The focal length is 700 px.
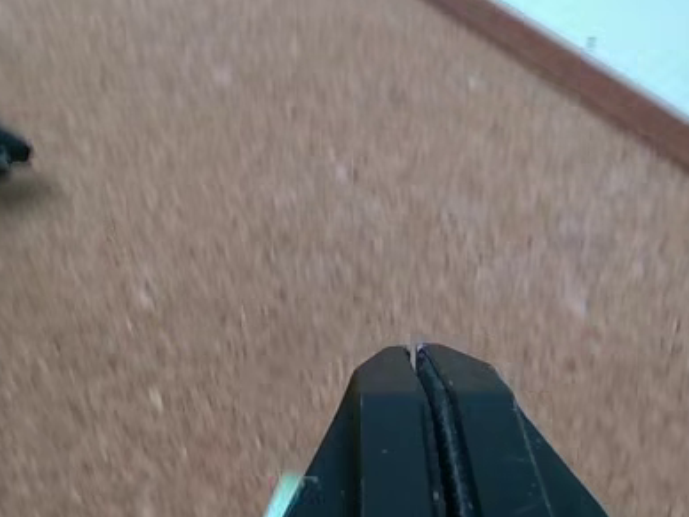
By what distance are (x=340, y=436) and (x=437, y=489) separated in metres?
0.01

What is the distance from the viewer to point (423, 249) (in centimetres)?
16.9

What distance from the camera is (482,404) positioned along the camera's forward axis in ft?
0.25

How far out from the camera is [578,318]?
0.16m

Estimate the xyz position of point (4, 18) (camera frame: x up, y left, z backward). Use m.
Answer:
(0.075, 0.107, -0.226)

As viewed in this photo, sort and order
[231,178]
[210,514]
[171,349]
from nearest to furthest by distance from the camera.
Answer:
[210,514]
[171,349]
[231,178]

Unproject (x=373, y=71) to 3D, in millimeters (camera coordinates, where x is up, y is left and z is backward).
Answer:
(56, -9, -217)

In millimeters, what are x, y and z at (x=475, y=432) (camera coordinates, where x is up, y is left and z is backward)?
(-18, -14, -72)

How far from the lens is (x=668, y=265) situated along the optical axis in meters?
0.17

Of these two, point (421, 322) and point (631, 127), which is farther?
point (631, 127)

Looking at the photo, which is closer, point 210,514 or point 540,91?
point 210,514

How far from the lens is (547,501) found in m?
0.06

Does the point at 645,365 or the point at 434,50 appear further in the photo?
the point at 434,50

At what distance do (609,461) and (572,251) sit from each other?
0.06 metres

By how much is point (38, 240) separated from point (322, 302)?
68 millimetres

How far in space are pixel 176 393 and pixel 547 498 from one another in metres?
0.09

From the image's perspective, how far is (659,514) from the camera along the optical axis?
127mm

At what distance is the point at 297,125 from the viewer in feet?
0.65

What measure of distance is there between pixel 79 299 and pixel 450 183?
0.10 meters

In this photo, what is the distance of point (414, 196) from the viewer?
18.1 cm

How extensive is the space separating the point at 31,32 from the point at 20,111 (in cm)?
4.0

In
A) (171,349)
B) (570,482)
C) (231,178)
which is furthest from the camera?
(231,178)

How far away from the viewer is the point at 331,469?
7.1 cm
